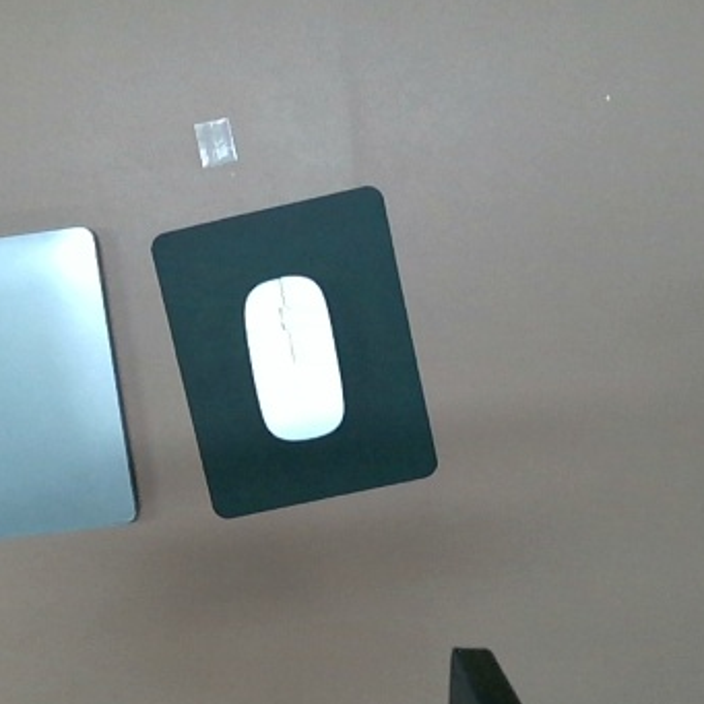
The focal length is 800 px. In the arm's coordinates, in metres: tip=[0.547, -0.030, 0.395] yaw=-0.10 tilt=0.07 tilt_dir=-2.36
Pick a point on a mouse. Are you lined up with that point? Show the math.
Mouse: at (290, 333)
Spot straight below the gripper: (278, 370)
Gap right in the picture ≈ 0.008 m
Gap up in the picture ≈ 0.026 m
Picture right, in the arm's axes = (cos(yaw), sin(yaw)) = (cos(-0.10), sin(-0.10)) = (0.995, -0.100)
Picture up, in the arm's axes = (-sin(yaw), cos(yaw)) = (0.100, 0.995)
Move = gap right × picture right + gap up × picture up = 0.008 × (0.995, -0.100) + 0.026 × (0.100, 0.995) = (0.011, 0.025) m
Target = tip + move = (0.547, -0.030) + (0.011, 0.025) = (0.558, -0.005) m
Length of the move = √(0.011² + 0.025²) = 0.027 m
Lined up (within 0.02 m)? 0.027 ≥ 0.02, so no
